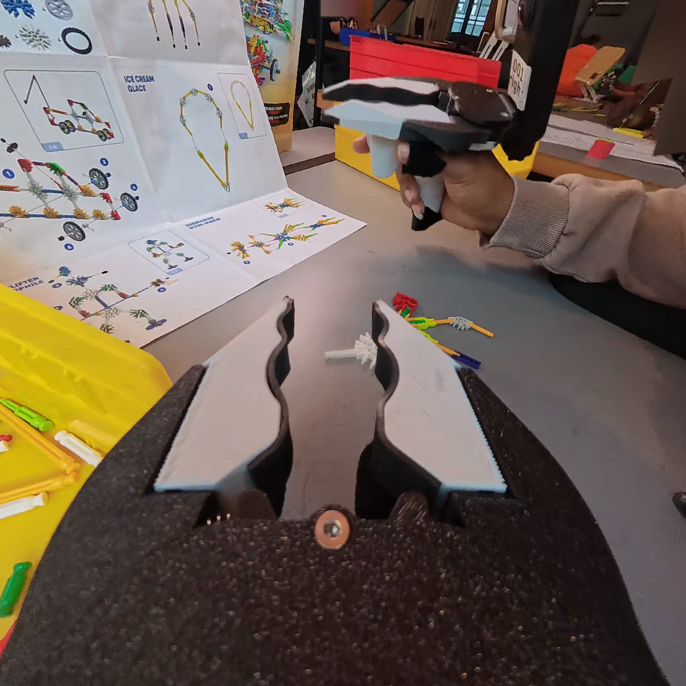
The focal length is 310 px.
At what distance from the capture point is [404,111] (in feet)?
0.79

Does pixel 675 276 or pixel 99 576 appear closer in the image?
pixel 99 576

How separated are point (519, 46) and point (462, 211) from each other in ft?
0.41

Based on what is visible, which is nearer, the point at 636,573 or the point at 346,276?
the point at 636,573

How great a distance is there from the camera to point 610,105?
4.299 feet

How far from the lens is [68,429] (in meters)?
0.17

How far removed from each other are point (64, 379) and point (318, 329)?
0.552 feet

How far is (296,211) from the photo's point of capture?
0.41 metres

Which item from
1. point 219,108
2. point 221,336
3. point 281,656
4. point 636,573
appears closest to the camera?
point 281,656

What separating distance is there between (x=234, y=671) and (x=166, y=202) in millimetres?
400

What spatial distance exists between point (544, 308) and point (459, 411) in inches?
12.29

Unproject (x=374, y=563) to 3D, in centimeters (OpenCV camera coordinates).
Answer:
(0.5, 3.4, 4.9)

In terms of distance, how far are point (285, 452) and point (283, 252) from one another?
0.30 metres

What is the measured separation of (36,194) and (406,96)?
33.1 centimetres

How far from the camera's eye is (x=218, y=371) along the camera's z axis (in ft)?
0.30

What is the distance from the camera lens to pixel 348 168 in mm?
559

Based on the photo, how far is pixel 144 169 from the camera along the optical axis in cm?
30.8

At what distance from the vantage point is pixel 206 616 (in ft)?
0.14

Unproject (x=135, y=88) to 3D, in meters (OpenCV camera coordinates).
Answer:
(-0.196, -0.241, 0.279)

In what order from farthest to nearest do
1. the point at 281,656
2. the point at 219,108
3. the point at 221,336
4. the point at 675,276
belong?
the point at 219,108 → the point at 675,276 → the point at 221,336 → the point at 281,656

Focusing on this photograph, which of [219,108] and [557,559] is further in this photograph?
[219,108]

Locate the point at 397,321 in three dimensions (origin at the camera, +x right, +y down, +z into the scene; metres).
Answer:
(0.020, -0.008, 0.117)

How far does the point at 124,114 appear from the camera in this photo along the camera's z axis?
10.96 inches
